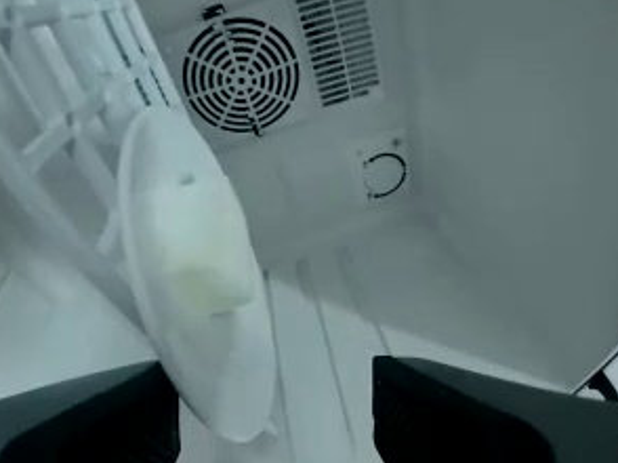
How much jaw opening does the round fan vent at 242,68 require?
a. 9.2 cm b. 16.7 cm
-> a
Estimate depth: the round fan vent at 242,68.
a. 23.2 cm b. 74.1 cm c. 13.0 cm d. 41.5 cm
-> a
